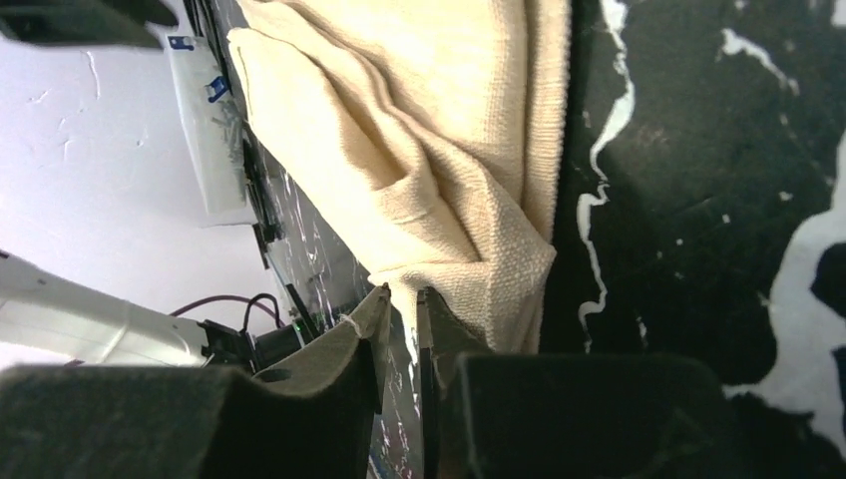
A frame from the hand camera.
The cloth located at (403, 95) is located 7 centimeters from the end effector's fingertips.
